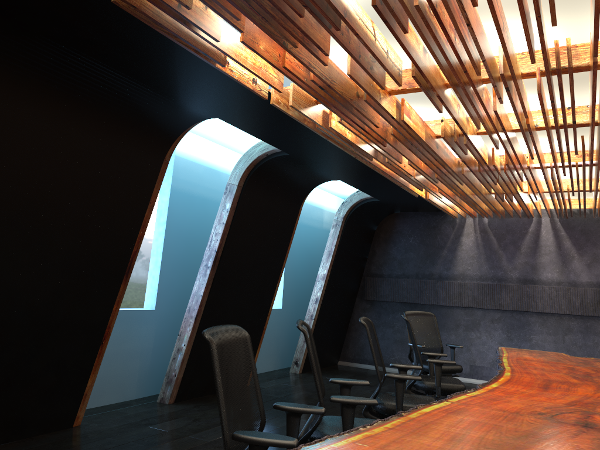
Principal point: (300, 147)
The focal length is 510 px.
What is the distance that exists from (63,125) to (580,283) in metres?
8.44

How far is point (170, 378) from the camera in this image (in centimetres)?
624

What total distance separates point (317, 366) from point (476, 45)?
8.00ft

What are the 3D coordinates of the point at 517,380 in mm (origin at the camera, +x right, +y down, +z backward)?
(1802, 1931, -4265)

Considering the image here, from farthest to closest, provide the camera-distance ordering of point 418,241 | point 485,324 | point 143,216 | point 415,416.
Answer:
point 418,241 > point 485,324 > point 143,216 > point 415,416

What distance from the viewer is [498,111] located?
4214 millimetres

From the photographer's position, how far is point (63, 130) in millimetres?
4324

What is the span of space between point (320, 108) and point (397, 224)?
20.7 feet

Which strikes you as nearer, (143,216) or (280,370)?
(143,216)

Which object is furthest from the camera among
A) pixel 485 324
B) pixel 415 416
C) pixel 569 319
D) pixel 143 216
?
pixel 485 324

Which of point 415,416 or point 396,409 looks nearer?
point 415,416

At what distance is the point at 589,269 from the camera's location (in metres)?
8.72

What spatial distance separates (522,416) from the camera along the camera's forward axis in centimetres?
295

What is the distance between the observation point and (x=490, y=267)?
372 inches

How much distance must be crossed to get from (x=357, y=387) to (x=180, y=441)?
3.94 meters

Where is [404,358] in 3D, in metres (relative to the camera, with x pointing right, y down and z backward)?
(1.98, 4.00, -9.75)

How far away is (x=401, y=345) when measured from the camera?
9848 millimetres

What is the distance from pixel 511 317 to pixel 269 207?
5.07 meters

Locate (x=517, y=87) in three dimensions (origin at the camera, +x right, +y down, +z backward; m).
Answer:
(1.54, -0.43, -3.63)

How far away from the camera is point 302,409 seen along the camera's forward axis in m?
2.82

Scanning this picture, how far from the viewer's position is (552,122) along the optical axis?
494 centimetres

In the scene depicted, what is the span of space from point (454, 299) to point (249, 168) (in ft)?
17.4

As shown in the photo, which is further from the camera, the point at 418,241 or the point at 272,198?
the point at 418,241
